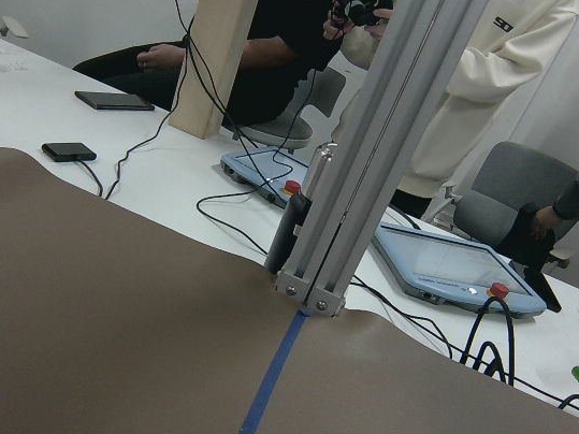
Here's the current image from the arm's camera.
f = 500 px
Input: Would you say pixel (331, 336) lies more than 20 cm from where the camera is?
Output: yes
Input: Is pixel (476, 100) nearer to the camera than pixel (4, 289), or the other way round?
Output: pixel (4, 289)
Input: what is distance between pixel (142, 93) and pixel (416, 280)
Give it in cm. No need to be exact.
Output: 86
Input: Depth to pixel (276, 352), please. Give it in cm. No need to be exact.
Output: 41
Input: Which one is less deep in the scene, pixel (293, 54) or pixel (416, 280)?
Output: pixel (416, 280)
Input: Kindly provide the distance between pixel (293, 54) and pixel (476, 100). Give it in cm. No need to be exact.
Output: 49
